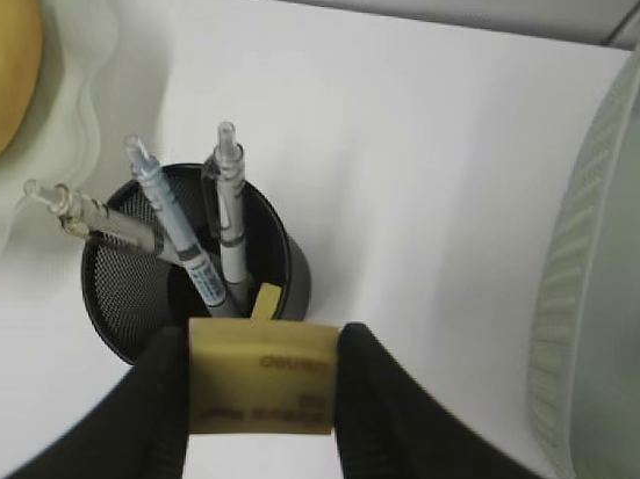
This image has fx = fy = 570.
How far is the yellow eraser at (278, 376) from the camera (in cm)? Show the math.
True size ≈ 2.8 cm
Opposite edges: (189, 376), (334, 377)
Size in the image = √((334 − 189)² + (377 − 376)²) = 145 px
Depth = focal length × true size ÷ size in the image = 570 × 2.8 ÷ 145 = 11.0 cm
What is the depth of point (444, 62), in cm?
29.9
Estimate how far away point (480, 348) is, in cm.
27.6
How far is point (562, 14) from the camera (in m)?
0.282
